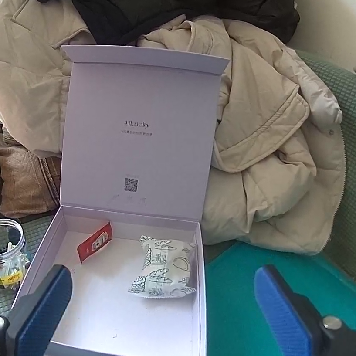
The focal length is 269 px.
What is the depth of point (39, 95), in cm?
35.1
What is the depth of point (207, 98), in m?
0.367
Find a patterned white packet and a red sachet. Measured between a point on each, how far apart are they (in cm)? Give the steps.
Patterned white packet: at (165, 267), depth: about 34.2 cm
Red sachet: at (94, 241), depth: about 38.6 cm
Gap across the image: about 10.8 cm
Depth gap = 38.6 - 34.2 = 4.4 cm
Distance = sqrt(gap across the image^2 + depth gap^2) = sqrt(10.8^2 + 4.4^2) = 11.7 cm
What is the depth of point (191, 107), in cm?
37.0
